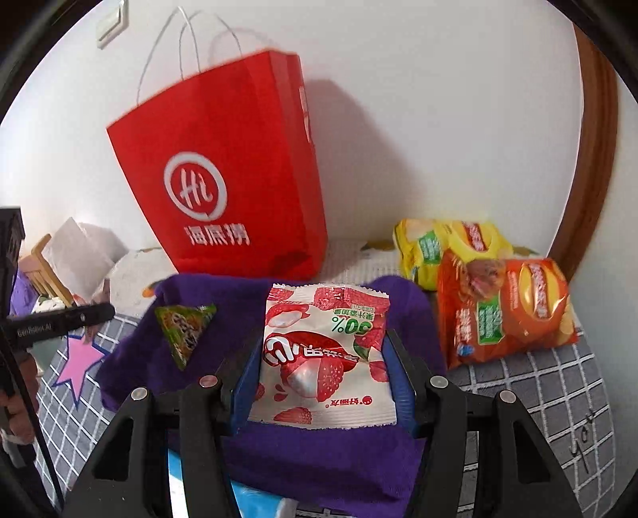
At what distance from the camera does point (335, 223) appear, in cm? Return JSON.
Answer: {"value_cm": 37.6}
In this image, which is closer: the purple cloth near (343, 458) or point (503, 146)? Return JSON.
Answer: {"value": "purple cloth near (343, 458)"}
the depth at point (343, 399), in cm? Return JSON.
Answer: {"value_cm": 9.0}
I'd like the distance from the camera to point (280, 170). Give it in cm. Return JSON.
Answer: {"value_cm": 20.6}
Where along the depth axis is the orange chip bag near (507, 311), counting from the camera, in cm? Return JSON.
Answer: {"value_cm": 18.6}
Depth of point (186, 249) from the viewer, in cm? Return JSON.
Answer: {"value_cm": 29.7}
